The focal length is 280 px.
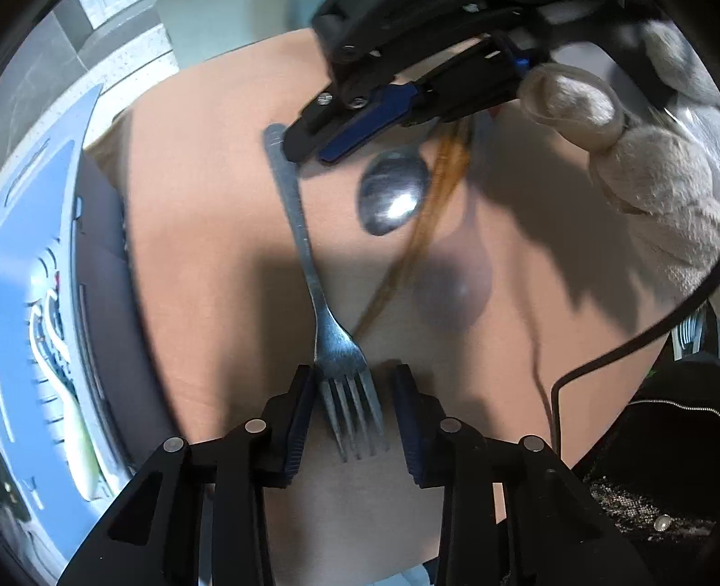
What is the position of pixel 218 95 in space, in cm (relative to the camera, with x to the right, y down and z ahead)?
(-9.7, -13.8, 14.0)

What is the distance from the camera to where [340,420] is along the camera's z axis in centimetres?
11.6

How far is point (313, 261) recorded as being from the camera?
0.13 metres

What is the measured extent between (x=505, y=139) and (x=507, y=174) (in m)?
0.03

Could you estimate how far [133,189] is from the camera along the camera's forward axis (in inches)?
4.92

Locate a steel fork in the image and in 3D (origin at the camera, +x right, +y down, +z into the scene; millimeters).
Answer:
(306, 244), at (-25, -23, 126)

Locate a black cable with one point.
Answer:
(589, 362)

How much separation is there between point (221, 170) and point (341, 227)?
77mm

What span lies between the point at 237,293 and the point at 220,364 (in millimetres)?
34

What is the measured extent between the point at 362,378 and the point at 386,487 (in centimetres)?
5.9

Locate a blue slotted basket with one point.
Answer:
[37,271]

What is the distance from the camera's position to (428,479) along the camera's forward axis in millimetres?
65

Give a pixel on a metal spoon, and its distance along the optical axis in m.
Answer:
(393,198), 0.135 m

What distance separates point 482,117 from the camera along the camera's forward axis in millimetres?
152

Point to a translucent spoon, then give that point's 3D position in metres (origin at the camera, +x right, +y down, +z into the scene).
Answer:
(456,289), at (0.047, -0.002, 0.130)

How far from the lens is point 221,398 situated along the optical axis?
114 mm

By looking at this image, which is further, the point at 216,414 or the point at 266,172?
the point at 266,172

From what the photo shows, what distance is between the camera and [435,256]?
13.2 centimetres

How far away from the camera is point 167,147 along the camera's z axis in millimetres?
131

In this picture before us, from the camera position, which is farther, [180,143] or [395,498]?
[180,143]

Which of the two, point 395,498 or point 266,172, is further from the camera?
point 266,172

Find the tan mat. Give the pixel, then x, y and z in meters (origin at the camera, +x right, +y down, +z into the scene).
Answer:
(201, 225), at (-0.082, -0.035, 0.126)

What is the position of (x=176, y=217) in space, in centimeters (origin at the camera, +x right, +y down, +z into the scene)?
(-9.9, -4.2, 12.5)
